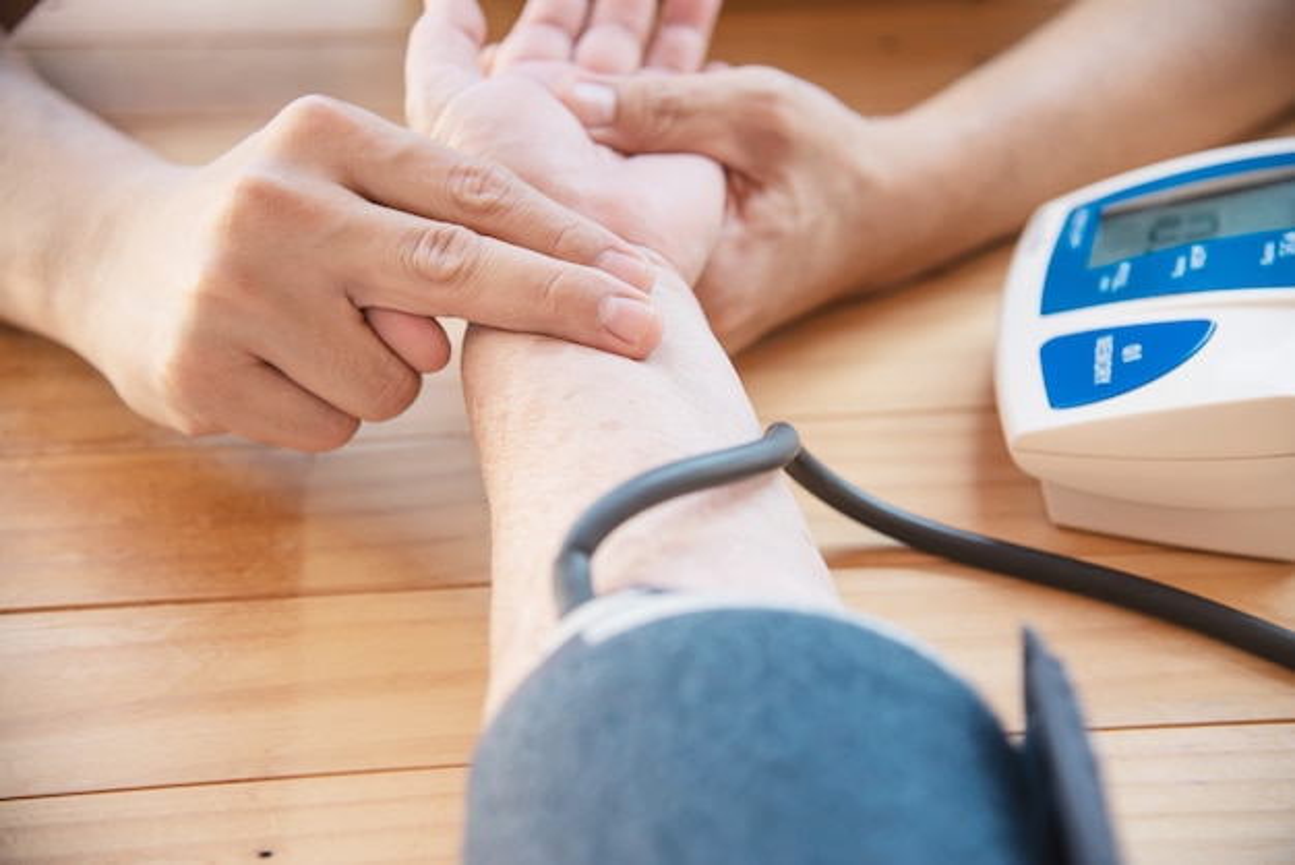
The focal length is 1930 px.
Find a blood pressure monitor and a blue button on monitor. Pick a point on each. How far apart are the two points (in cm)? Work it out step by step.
Blood pressure monitor: pixel (1161, 354), depth ≈ 46.8 cm
Blue button on monitor: pixel (1116, 359), depth ≈ 47.6 cm
Difference in the image plane ≈ 0.9 cm
Depth difference = 47.6 - 46.8 = 0.8 cm
Total distance = sqrt(difference in the image plane^2 + depth difference^2) = sqrt(0.9^2 + 0.8^2) = 1.2 cm
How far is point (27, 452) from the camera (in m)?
0.518
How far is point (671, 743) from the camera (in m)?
0.327
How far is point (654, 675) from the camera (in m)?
0.333
